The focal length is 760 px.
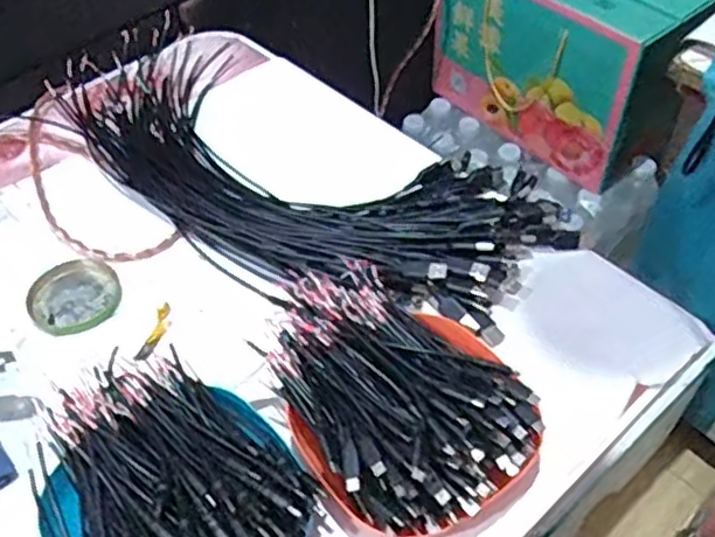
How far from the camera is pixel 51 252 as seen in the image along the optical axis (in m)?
0.597

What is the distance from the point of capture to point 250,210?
0.602m

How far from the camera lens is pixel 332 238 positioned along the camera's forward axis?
1.894 feet

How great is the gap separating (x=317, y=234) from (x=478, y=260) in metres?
0.124

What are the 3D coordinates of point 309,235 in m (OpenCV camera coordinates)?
(-0.037, -0.026, 0.581)

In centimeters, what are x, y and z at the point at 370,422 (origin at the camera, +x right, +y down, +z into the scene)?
(0.8, 8.7, 42.7)

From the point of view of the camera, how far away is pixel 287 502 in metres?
0.406

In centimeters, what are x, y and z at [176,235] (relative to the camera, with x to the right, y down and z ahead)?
(-14.5, -2.7, 60.7)

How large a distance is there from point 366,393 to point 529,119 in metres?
0.715

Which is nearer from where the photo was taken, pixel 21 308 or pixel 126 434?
pixel 126 434

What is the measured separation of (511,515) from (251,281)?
9.84 inches

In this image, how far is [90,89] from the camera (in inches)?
28.48

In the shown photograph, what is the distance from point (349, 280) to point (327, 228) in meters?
0.089

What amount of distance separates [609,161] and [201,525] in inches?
31.19

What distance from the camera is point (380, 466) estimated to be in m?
0.408

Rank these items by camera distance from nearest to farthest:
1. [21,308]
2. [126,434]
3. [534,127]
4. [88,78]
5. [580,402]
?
[126,434], [580,402], [21,308], [88,78], [534,127]

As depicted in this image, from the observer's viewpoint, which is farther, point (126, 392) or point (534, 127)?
point (534, 127)

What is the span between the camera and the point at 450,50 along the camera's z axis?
109.7cm

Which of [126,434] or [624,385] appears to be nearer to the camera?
[126,434]

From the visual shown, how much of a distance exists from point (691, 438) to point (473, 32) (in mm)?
619

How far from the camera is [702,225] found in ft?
2.625

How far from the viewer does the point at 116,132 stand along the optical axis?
68.9cm

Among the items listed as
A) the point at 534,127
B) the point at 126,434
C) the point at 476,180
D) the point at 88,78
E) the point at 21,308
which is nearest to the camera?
the point at 126,434
